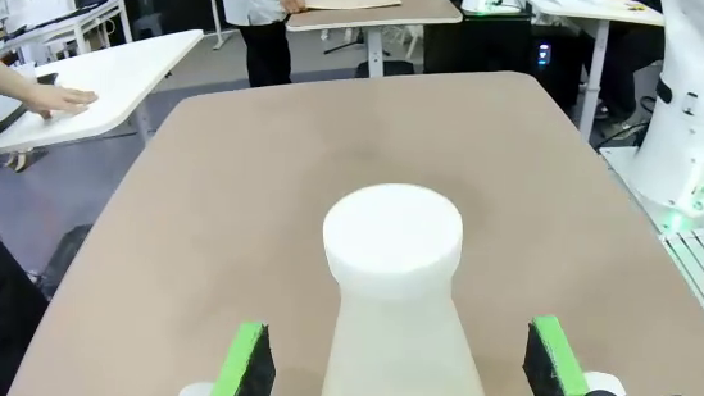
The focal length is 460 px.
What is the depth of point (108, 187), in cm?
214.3
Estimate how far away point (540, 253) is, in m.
0.397
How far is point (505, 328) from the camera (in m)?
0.331
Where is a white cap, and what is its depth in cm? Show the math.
Location: (393, 237)
Edges: (323, 240), (460, 240)
Apparent span = 460 - 323 = 137 px
Physical span: about 4.8 cm
Depth = focal length * physical span / apparent span = 460 * 4.8 / 137 = 16.1 cm
